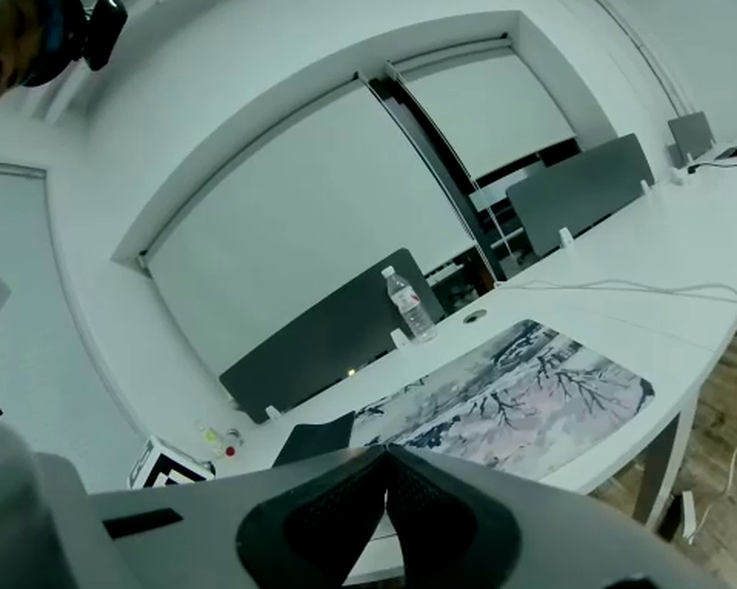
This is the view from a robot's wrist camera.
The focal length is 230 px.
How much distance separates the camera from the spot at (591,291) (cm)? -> 33.0
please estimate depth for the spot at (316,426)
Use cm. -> 51.3
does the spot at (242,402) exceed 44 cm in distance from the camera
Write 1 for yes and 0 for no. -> 1
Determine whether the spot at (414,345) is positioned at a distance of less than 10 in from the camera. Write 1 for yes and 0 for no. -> 0
